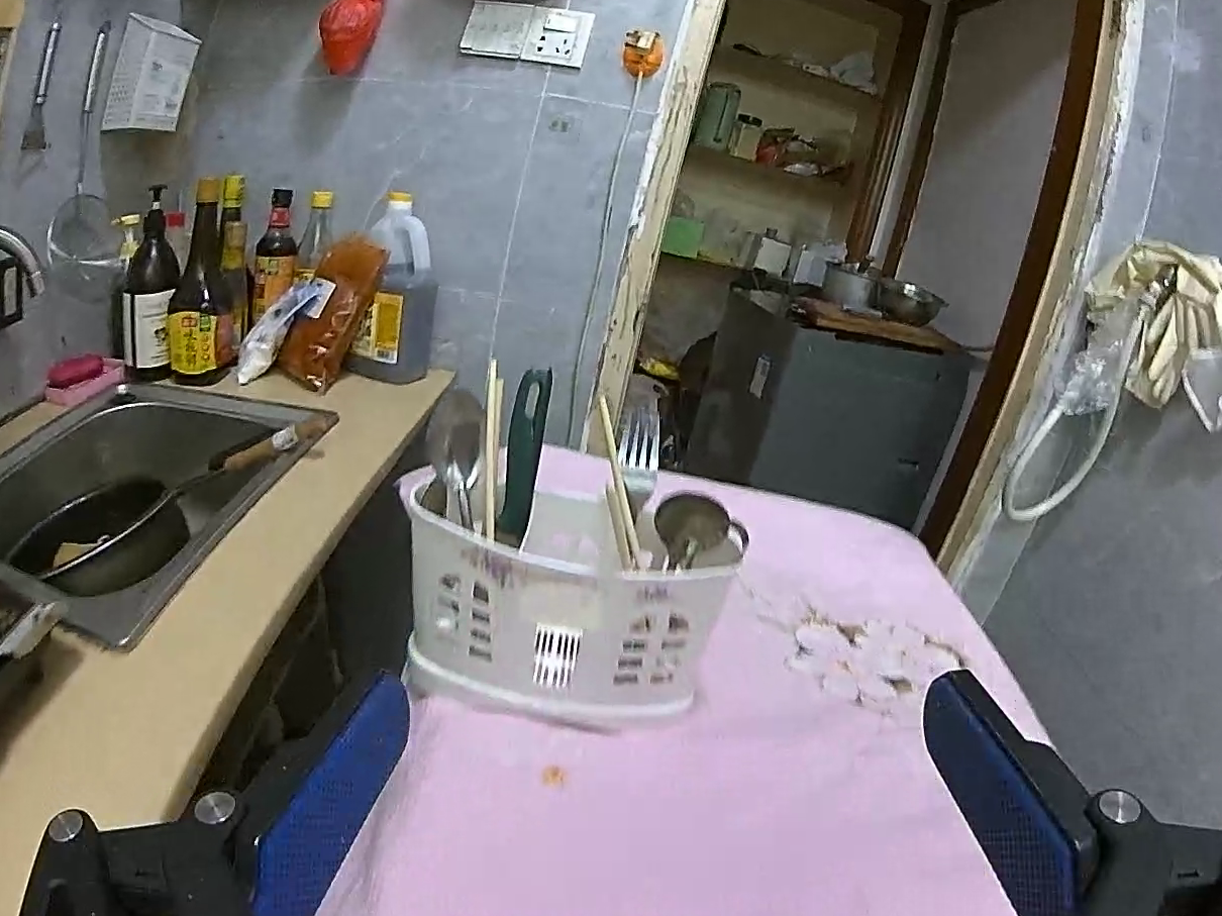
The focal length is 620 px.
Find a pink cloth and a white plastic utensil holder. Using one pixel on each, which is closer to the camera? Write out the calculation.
Pink cloth: at (752, 900), depth ~ 27.6 cm
White plastic utensil holder: at (538, 626), depth ~ 32.9 cm
Compare the depths: 27.6 < 32.9
Closer: pink cloth
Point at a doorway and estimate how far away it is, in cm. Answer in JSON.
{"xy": [965, 175], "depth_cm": 145.3}
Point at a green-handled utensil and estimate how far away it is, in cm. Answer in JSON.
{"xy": [527, 421], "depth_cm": 35.4}
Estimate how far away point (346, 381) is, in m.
0.745
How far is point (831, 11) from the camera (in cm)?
169.6
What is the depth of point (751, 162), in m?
1.913
